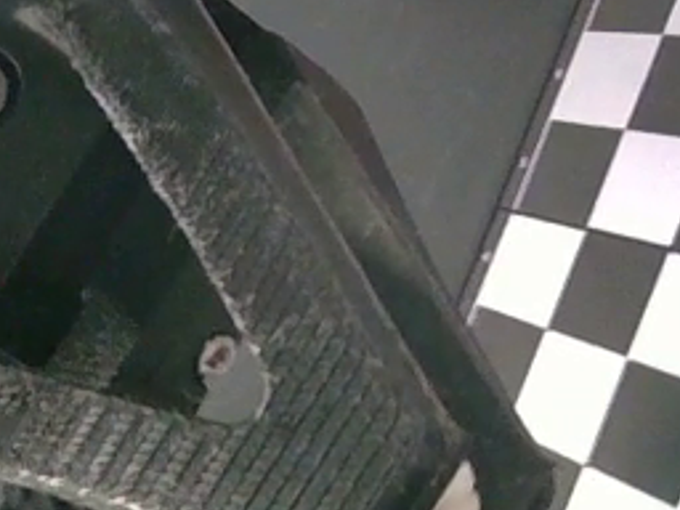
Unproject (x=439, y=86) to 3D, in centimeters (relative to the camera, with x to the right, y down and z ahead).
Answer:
(4.0, -6.7, 41.0)

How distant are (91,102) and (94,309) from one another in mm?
28

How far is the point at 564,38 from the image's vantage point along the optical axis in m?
0.34

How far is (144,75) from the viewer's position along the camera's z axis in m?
0.10

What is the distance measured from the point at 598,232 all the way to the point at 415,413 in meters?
0.24

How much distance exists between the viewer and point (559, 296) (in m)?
0.31

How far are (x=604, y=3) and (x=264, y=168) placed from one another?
272 millimetres

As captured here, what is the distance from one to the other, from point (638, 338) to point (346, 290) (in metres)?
0.21

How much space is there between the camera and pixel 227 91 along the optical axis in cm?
9.6

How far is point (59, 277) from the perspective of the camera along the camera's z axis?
123 millimetres

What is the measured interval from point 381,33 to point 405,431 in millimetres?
393

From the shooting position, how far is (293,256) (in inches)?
3.39

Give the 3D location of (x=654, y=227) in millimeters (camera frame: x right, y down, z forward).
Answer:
(89, -8, 290)

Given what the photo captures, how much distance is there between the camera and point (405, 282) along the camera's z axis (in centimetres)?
10.3

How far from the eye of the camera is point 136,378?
0.13 metres

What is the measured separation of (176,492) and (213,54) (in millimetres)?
41

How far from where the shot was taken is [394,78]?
0.43 m

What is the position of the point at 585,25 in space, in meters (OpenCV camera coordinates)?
(0.081, -0.075, 0.338)
